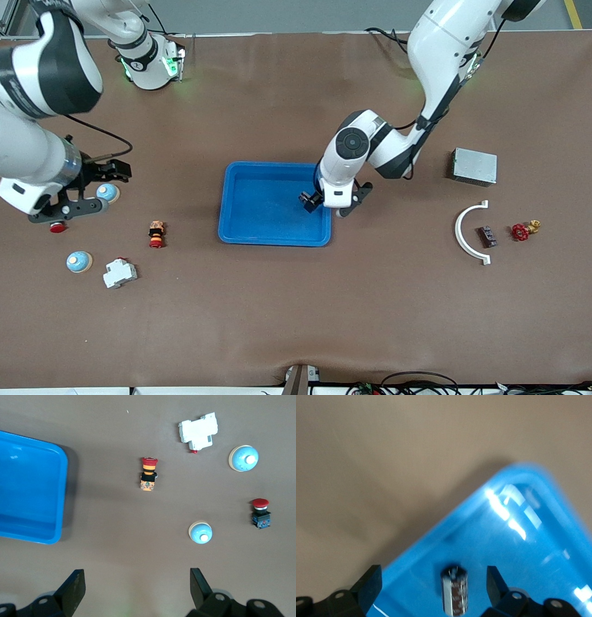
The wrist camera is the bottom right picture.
how far do I still have to push forward to be even with the dark electrolytic capacitor at pixel (455, 591)
0.023 meters forward.
What move in the plane at right angles to the fingers makes the tool tip face the dark electrolytic capacitor at pixel (455, 591) head-on?
0.020 meters to the right and 0.029 meters down, roughly.
